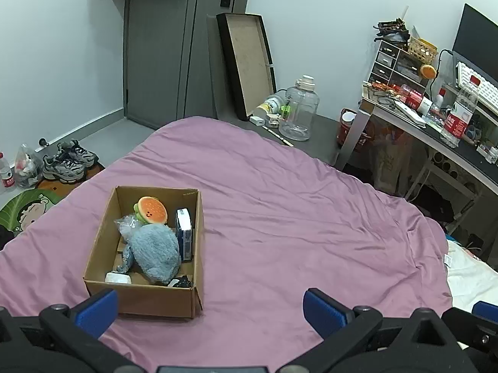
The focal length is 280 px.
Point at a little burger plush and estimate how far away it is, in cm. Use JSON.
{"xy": [152, 210], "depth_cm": 48.1}
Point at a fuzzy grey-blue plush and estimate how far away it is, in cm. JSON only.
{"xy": [156, 252], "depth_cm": 42.8}
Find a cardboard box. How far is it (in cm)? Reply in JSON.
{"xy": [142, 298], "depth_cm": 36.7}
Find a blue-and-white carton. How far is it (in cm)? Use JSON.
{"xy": [185, 231], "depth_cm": 44.6}
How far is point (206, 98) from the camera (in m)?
1.448
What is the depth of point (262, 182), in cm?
68.0
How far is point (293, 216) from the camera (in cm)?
60.9
